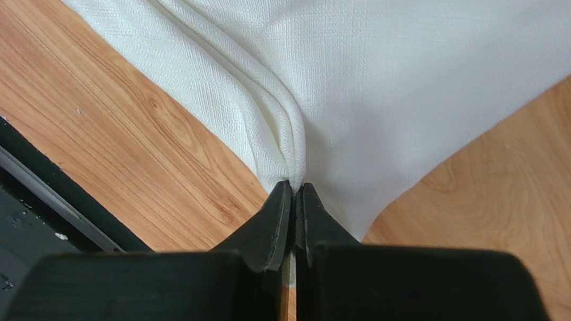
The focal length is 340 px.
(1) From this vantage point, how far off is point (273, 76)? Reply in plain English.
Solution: Around 14.7 centimeters.
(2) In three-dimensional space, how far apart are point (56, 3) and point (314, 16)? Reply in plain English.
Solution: Roughly 11.5 centimeters.
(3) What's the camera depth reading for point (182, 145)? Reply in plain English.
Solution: It's about 17.7 centimeters away.
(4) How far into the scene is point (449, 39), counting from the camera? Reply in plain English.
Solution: Roughly 13.6 centimeters.
